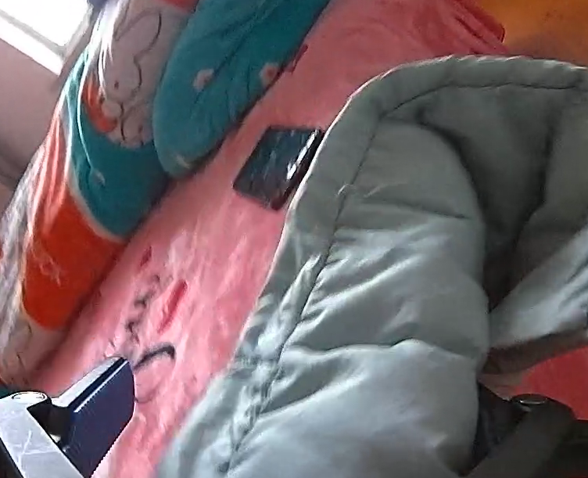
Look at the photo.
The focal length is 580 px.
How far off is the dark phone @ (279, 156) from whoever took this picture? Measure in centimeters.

approx. 52.7 centimetres

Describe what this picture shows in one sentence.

A gripper is over a bed with a pink sheet, where a grey-green padded piece of fabric lies near a dark phone and some colourful teal, orange and white bedding.

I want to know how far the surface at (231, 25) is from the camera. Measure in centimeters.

approx. 65.1 centimetres

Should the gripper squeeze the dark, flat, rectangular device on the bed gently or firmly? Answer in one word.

Gently

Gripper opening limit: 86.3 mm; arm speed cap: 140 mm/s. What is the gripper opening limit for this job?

The gripper opening limit is 86.3 mm.

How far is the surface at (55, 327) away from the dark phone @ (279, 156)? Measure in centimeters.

approx. 63.6 centimetres

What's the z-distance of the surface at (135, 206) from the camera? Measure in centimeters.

approx. 87.0 centimetres

